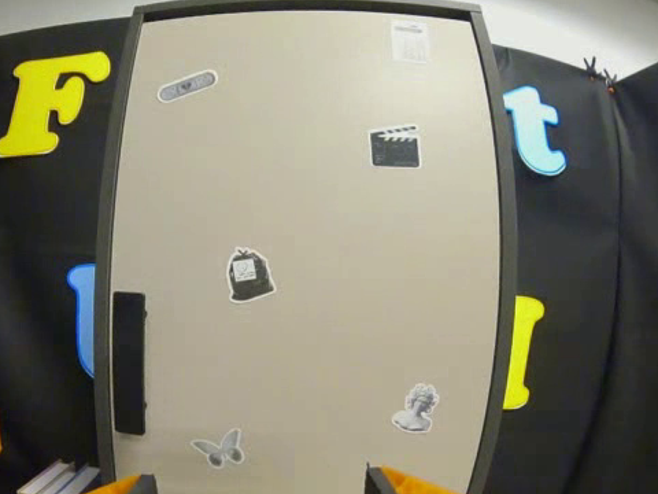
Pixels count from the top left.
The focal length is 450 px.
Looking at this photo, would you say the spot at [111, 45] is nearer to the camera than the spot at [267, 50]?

no

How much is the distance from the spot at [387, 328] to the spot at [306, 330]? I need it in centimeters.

Approximately 7 cm.

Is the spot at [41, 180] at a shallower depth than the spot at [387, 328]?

no

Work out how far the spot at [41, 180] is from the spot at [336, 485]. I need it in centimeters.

Approximately 91 cm.

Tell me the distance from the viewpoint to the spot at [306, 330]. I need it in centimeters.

37 cm, roughly.

